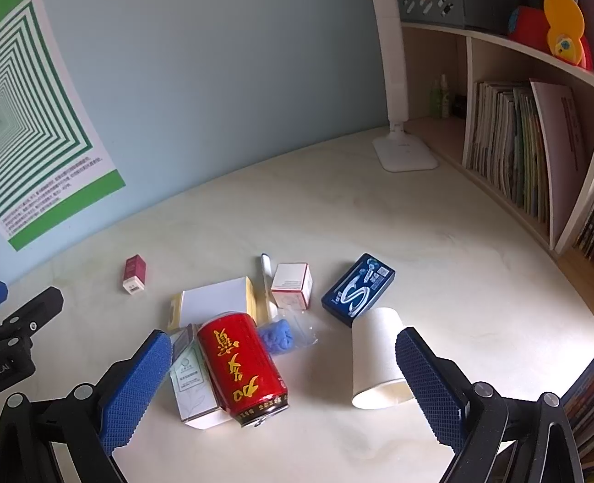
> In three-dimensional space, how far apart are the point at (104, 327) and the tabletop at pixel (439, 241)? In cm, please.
56.0
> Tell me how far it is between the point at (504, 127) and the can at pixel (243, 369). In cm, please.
52.2
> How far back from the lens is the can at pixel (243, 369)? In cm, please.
24.3
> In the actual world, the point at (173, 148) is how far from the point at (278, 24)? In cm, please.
36.1
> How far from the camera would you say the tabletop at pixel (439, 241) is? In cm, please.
37.8
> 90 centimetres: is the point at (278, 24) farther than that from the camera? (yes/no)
No.
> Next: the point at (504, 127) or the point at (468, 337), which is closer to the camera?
point at (468, 337)
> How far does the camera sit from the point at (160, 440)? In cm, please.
24.4
